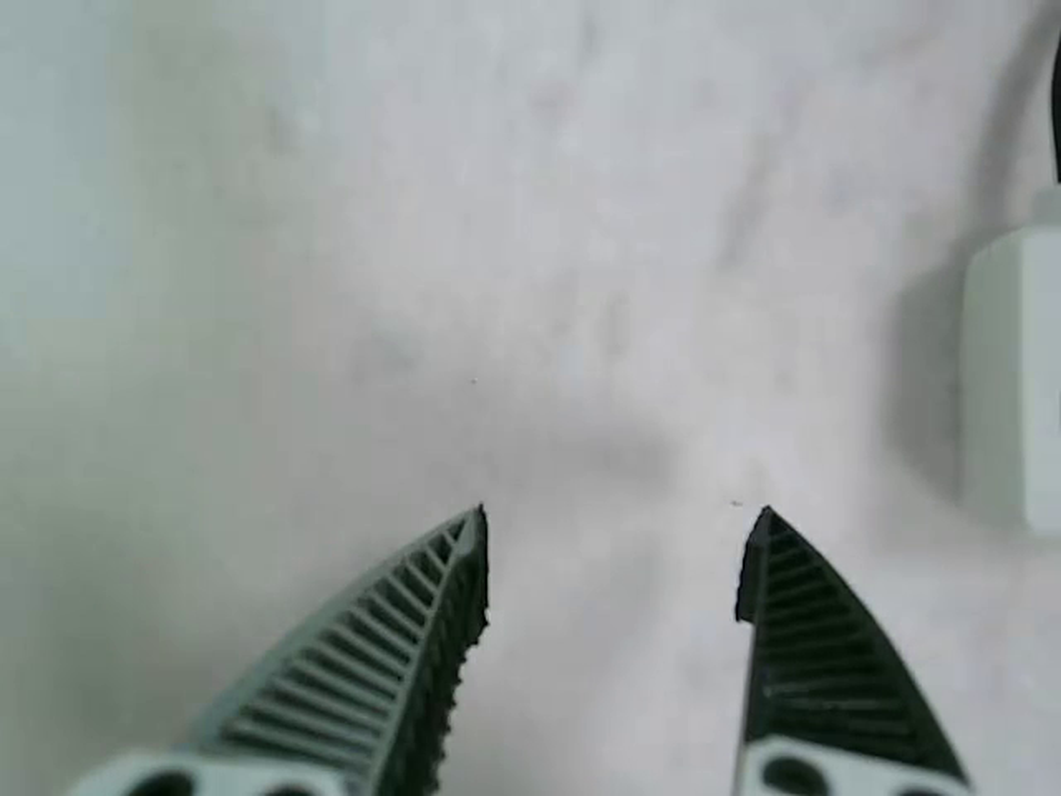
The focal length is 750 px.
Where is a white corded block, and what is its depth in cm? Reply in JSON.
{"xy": [1012, 319], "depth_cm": 12.1}
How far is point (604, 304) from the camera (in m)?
0.131
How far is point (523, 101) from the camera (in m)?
0.129
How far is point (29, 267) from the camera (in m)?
0.145
